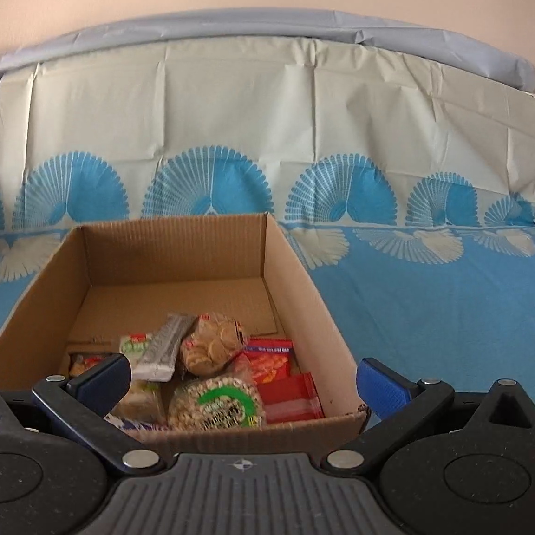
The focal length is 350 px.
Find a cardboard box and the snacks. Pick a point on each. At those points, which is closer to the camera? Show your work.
Cardboard box: at (173, 263), depth: about 49.3 cm
Snacks: at (210, 365), depth: about 31.6 cm
Depths: 31.6 < 49.3
Closer: snacks
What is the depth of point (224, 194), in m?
0.694
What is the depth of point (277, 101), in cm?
65.8
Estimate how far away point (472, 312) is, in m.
0.470
